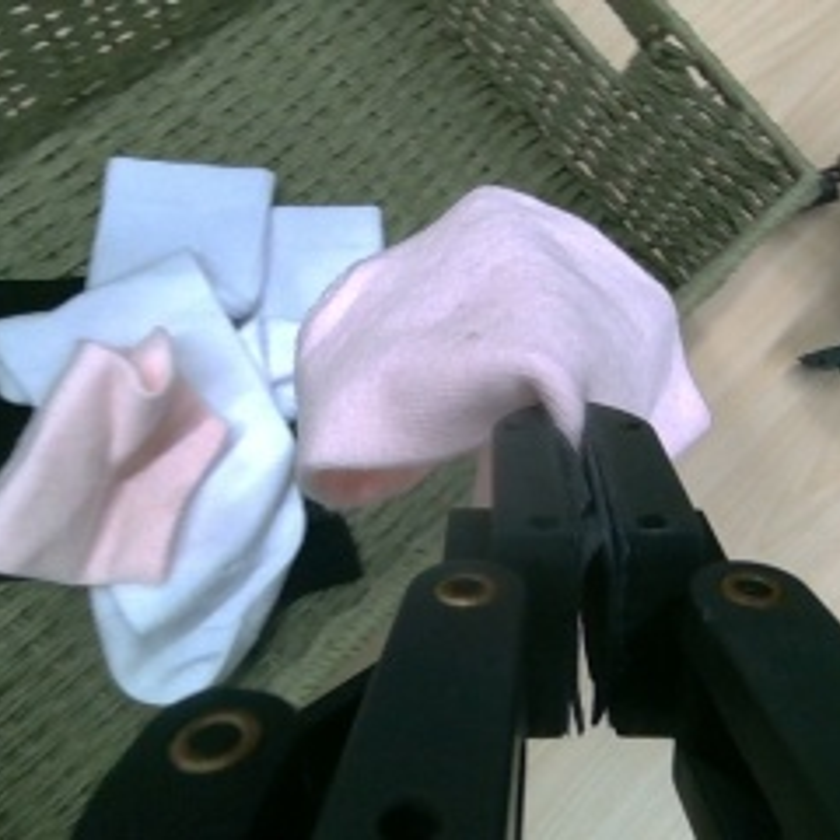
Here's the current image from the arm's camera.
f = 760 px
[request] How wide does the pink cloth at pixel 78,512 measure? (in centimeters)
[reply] Maybe 5.9cm.
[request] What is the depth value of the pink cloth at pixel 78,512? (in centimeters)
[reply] Roughly 25.4cm from the viewpoint.
